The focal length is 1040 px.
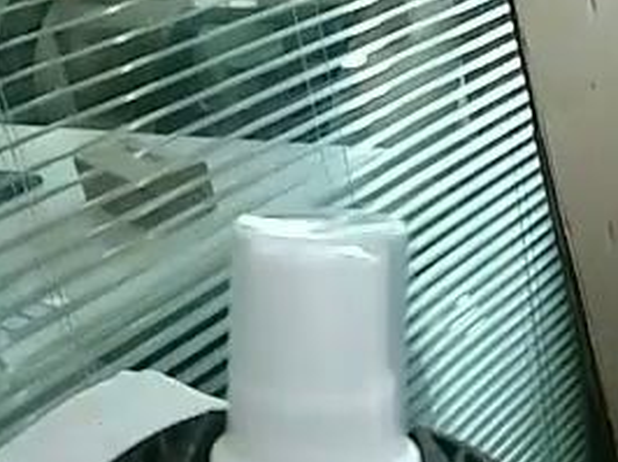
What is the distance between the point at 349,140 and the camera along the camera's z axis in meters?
1.086

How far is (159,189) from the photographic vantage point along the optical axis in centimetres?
92.2

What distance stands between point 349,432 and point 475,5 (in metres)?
1.139

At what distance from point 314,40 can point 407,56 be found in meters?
0.144

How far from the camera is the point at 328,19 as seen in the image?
3.423ft

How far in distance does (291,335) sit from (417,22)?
41.57 inches

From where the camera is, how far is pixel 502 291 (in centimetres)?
131.5

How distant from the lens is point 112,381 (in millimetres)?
827

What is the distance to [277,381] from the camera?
11.7cm

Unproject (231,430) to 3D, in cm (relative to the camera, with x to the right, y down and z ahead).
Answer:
(-0.9, 2.4, 12.3)

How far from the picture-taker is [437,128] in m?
1.189

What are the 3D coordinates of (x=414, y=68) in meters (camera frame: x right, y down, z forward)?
(0.115, -0.177, 1.146)

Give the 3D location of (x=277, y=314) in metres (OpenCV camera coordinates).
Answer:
(-0.003, 0.009, 0.116)

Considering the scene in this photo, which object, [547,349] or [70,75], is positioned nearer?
[70,75]

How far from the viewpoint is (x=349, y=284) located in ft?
0.377

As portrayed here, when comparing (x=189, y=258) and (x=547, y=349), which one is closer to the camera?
(x=189, y=258)

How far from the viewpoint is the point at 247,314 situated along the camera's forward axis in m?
0.119

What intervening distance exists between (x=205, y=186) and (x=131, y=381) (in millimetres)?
216

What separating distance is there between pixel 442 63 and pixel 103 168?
1.509 ft

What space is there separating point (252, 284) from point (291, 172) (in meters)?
0.917
